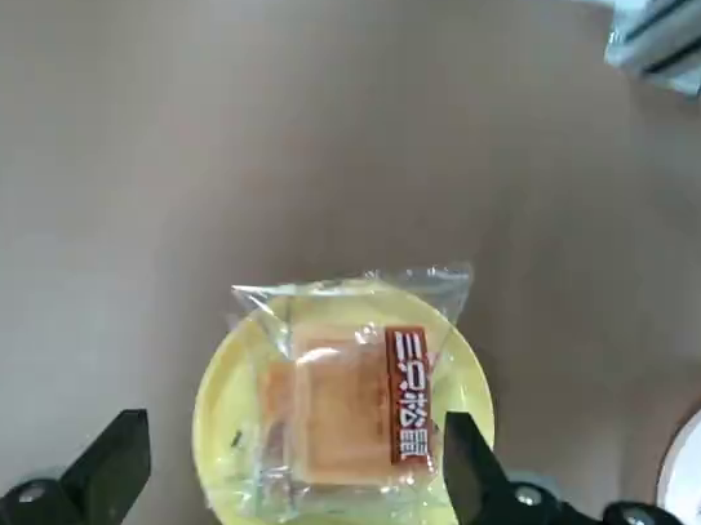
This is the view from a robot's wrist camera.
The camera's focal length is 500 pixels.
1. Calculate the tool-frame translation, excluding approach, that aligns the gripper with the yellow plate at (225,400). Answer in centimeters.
Left 5.9 centimeters / down 6.2 centimeters.
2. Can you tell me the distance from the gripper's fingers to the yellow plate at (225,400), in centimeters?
17.7 centimeters.
